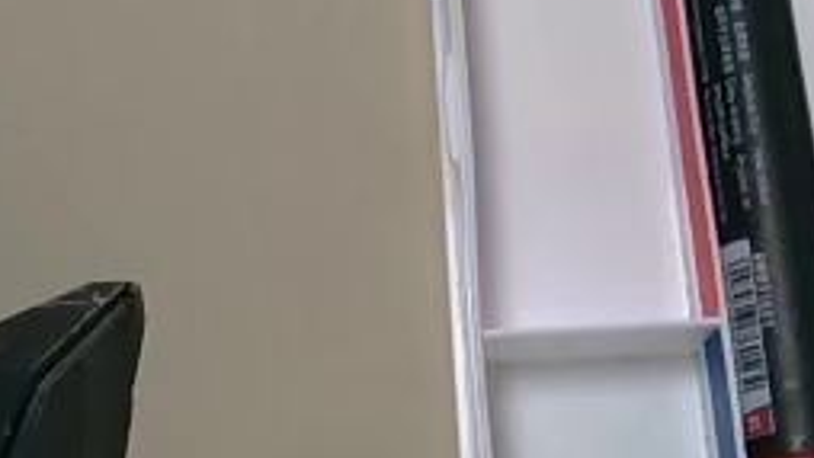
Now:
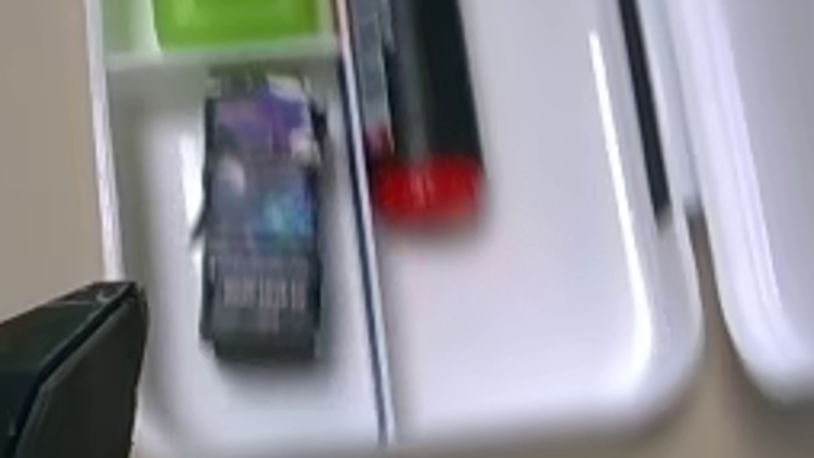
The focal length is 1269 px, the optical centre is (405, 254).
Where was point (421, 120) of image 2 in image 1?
[801, 399]
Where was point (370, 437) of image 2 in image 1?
out of view
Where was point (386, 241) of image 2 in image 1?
out of view
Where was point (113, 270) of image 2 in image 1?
out of view
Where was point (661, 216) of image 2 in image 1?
out of view
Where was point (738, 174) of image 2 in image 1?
out of view
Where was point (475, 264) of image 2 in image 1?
out of view
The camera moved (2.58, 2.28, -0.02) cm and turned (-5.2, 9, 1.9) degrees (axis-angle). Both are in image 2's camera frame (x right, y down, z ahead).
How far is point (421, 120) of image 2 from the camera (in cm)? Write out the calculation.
Same point in image 1: (801, 399)
Lens distortion: small
With the camera's turn undone = (801, 399) rotated by (5.2, -9, -1.9) degrees = (592, 271)
Shift in x = 592 - 421 = 171 px
Pixels from centre = 592 - 405 = 187 px
Depth = (focal length × move right - pixels from centre × move ahead) / shift = (1269 × 2.58 - 187 × (-0.02)) / 171 = (3274.02 - (-3.74)) / 171 = 3277.76 / 171 = 19.2 cm
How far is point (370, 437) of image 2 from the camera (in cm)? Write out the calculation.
Same point in image 1: out of view, so can't triangulate
Depth ≈ 18.3 cm
